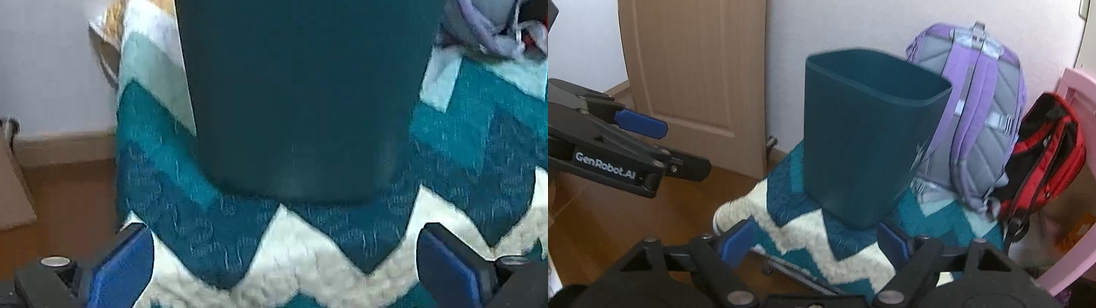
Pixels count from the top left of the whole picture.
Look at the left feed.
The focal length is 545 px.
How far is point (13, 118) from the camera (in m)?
0.950
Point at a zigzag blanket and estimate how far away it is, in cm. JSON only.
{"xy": [364, 250], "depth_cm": 50.3}
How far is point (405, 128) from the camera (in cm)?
48.4
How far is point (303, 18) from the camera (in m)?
0.372
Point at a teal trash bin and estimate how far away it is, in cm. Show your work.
Pixel: (307, 25)
Endpoints: (176, 14), (437, 32)
Apparent span = sqrt((437 - 176)^2 + (32 - 14)^2) = 262 px
Physical span ≈ 19.7 cm
Depth = focal length * physical span / apparent span = 545 * 19.7 / 262 = 41.0 cm
